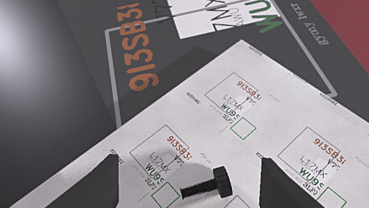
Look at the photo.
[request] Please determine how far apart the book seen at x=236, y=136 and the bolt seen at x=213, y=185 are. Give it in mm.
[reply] 36 millimeters
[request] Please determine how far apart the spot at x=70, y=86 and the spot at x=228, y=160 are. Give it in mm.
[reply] 138 millimeters
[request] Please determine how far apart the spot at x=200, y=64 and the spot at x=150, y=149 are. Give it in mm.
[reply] 92 millimeters
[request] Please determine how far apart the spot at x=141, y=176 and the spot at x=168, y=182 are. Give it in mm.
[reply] 15 millimeters
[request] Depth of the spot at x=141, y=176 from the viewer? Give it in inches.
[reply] 6.7 inches
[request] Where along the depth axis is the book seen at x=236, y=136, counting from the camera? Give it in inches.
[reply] 7.0 inches
